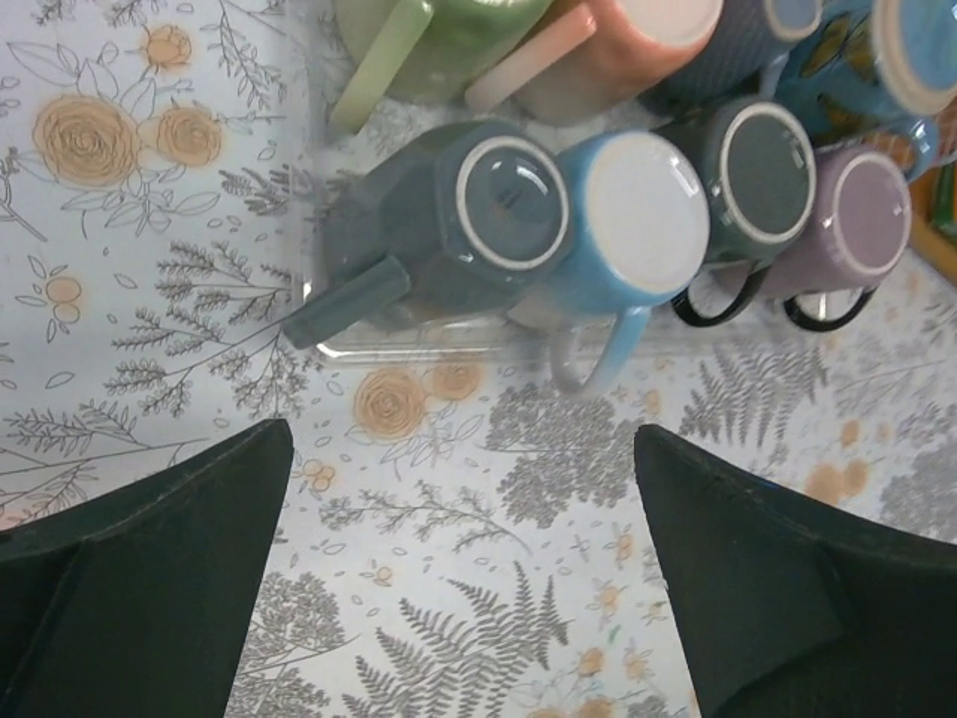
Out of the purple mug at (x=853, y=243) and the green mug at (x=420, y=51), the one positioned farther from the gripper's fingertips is the purple mug.
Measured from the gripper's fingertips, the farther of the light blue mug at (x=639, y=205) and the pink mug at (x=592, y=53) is the pink mug.
